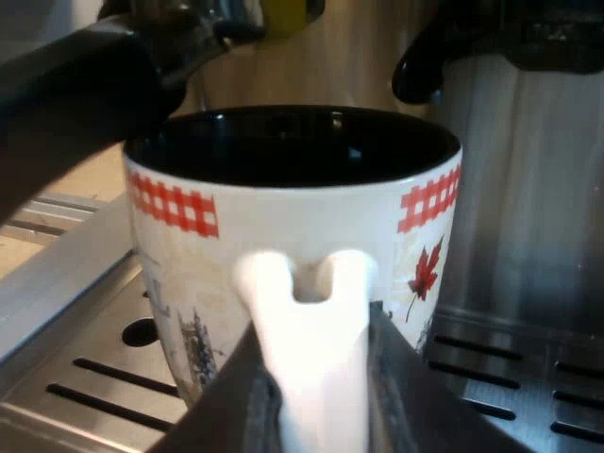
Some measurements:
Q: Depth difference? the spot at 540,305 vs. the mug seen at 293,236. Answer in metres. Digits only.
A: 0.15
Q: Estimate how far from the lens the drip tray seen at 528,377 is. Answer in metres. Digits only.
A: 0.23
Q: Is the camera more than 0.43 m away from the spot at 472,374? (Y/N)
A: N
Q: Measure how far the drip tray seen at 528,377 and the mug seen at 293,236 are from each other. Answer in metres. Digits only.
A: 0.16
Q: For this image, is the camera closer to the spot at 14,345 or not, when compared with the spot at 277,247? (Y/N)
A: N
Q: Is the spot at 562,297 or the spot at 307,402 the nearer one?
A: spot at 307,402
